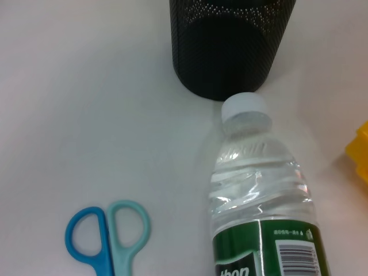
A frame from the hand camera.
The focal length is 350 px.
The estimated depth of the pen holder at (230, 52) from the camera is 21.3cm.
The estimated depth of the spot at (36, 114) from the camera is 25.9cm.
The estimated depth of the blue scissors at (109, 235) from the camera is 22.0cm.
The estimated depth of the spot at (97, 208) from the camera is 22.7cm.
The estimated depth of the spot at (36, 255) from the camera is 21.8cm.
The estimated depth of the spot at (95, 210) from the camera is 22.5cm.
